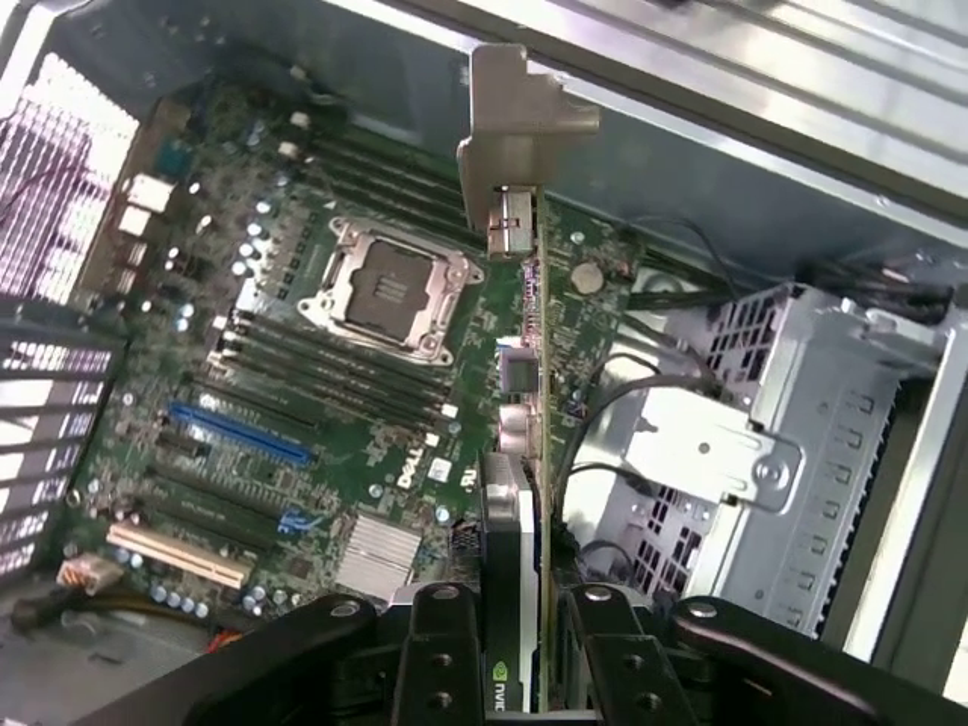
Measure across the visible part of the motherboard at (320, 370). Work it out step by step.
Physical span ≈ 31.1 cm
Opposite edges: (222, 607), (413, 148)
Apparent span = √((413 − 222)² + (607 − 148)²) = 497 px
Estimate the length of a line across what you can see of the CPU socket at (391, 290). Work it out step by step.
Physical span ≈ 8.3 cm
Opposite edges: (327, 267), (452, 313)
Apparent span = √((452 − 327)² + (313 − 267)²) = 133 px
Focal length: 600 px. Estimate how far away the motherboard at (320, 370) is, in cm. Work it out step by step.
Distance = focal length × physical span ÷ apparent span = 600 × 31.1 ÷ 497 = 37.5 cm
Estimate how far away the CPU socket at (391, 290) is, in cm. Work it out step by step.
Distance = focal length × physical span ÷ apparent span = 600 × 8.3 ÷ 133 = 37.4 cm
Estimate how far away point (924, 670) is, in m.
0.23
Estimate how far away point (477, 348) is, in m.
0.38
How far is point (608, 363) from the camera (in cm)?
38.5
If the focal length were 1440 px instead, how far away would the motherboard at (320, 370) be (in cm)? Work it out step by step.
Distance = focal length × physical span ÷ apparent span = 1440 × 31.1 ÷ 497 = 90.1 cm
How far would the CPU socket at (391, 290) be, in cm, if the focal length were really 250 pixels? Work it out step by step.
Distance = focal length × physical span ÷ apparent span = 250 × 8.3 ÷ 133 = 15.6 cm
